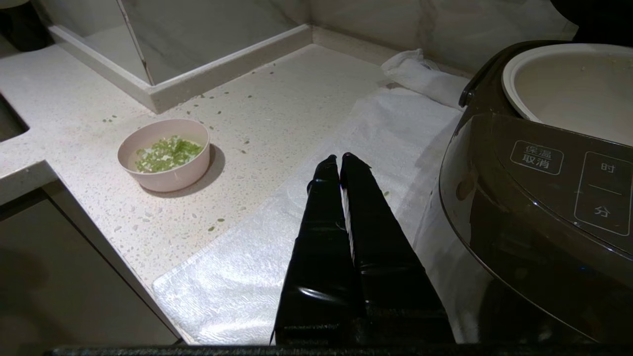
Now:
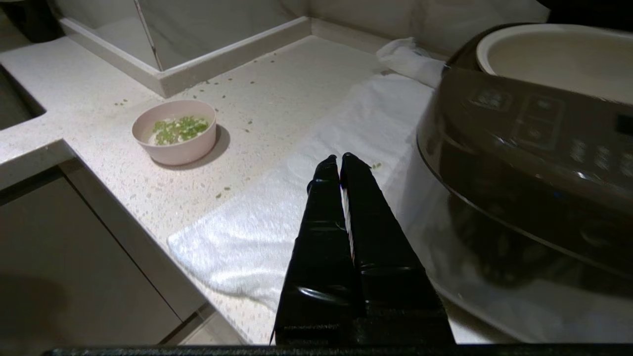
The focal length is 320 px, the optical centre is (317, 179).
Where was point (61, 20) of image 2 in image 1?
[50, 27]
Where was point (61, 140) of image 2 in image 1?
[43, 162]
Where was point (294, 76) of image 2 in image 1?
[294, 90]
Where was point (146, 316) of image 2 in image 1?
[140, 336]
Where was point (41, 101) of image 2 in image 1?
[25, 117]
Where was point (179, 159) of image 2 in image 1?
[169, 186]
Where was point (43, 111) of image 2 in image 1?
[26, 128]
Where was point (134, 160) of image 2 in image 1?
[120, 186]
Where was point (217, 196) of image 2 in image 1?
[210, 228]
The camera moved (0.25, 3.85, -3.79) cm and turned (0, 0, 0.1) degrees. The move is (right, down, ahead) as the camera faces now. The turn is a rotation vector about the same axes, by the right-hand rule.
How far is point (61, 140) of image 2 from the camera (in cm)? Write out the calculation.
Same point in image 1: (43, 162)
Lens distortion: small
With the camera's turn undone = (43, 162) rotated by (0, 0, -0.1) degrees = (43, 162)
Shift in y = 162 − 140 = 22 px
Pixels from centre = 162 − 179 = -17 px
Depth = (focal length × move down − pixels from centre × move ahead) / shift = (320 × 3.85 − (-17) × (-3.79)) / 22 = (1232 − 64.43) / 22 = 1167.57 / 22 = 53.1 cm
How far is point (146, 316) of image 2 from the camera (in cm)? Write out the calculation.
Same point in image 1: (140, 336)
Lens distortion: small
With the camera's turn undone = (140, 336) rotated by (0, 0, -0.1) degrees = (140, 336)
Shift in y = 336 − 316 = 20 px
Pixels from centre = 336 − 179 = 157 px
Depth = (focal length × move down − pixels from centre × move ahead) / shift = (320 × 3.85 − 157 × (-3.79)) / 20 = (1232 − (-595.03)) / 20 = 1827.03 / 20 = 91.4 cm
